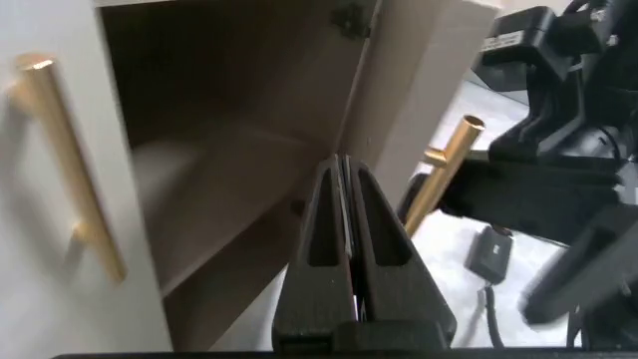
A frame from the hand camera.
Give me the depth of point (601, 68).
around 0.204 meters
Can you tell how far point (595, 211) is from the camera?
around 0.168 meters
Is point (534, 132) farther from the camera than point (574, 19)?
yes
